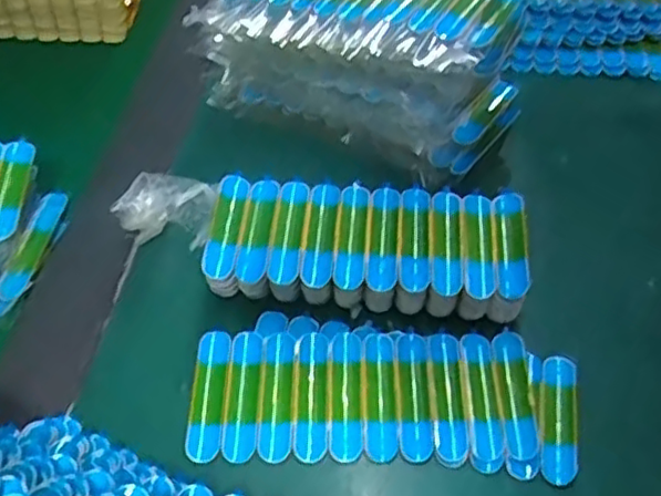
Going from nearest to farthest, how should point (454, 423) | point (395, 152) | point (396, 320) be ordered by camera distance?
point (454, 423)
point (396, 320)
point (395, 152)

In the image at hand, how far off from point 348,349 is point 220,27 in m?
0.195

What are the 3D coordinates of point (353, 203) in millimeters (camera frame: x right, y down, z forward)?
(12, -23, 365)

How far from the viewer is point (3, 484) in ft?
0.769

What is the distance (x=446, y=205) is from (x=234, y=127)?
6.09 inches

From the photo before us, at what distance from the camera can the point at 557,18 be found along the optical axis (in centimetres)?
48.4

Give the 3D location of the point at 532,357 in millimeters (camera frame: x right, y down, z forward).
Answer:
(97, 52, 340)

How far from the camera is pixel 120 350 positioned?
352 millimetres

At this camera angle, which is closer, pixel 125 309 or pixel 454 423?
pixel 454 423

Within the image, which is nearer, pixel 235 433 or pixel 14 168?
pixel 235 433

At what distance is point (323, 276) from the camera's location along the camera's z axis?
0.341 m

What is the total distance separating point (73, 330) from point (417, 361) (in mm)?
170

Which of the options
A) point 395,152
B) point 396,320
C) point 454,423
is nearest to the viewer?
point 454,423

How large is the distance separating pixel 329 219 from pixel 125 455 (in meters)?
0.143

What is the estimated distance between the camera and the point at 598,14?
48.5 cm

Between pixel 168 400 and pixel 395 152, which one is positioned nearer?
pixel 168 400

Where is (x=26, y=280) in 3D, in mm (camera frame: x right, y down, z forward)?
(-155, 17, 373)

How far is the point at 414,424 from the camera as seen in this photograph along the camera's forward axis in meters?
0.321

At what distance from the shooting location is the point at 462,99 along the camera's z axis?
386 mm

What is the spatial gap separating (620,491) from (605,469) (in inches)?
0.43

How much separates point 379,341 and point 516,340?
0.067 m

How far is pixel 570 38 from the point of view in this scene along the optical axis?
486mm

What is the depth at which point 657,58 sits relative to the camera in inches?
18.86
